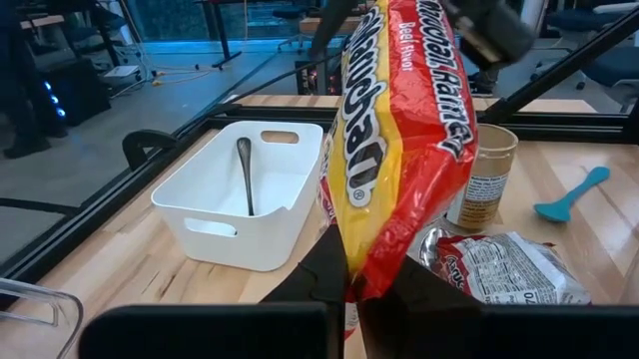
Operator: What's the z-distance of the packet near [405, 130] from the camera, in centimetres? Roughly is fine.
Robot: 8 centimetres.
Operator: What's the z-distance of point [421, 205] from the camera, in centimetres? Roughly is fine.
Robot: 7 centimetres.
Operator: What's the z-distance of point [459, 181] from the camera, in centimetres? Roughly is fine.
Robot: 8 centimetres.
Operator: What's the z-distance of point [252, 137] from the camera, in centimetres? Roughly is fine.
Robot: 47 centimetres.
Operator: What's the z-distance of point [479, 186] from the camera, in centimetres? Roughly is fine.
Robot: 31 centimetres.
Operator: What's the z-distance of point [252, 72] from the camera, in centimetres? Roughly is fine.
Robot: 399 centimetres.
